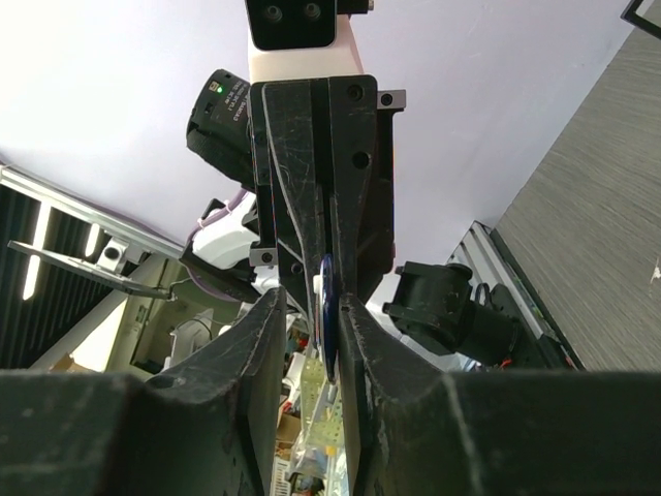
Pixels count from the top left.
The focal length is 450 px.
What distance is the spot at pixel (x=589, y=278) from the camera at? Measure in m. 0.451
Please give distance of the spot at pixel (x=366, y=367) from the spot at pixel (x=589, y=278). Measure in m. 0.447
What is the direct line distance between the spot at pixel (x=427, y=92) and the spot at pixel (x=335, y=413)? Measure in m. 0.619
Taking depth into account, what's the distance between the spot at pixel (x=362, y=36) and the spot at pixel (x=283, y=259)? Measure in m. 0.554
How much extra depth does the spot at pixel (x=335, y=413) have over the spot at pixel (x=427, y=92)? Measure in m. 0.187
Estimate the camera's range to the spot at pixel (x=283, y=259). Measure in m. 0.231
Distance of the spot at pixel (x=362, y=36) from the lens? Measure in m. 0.674
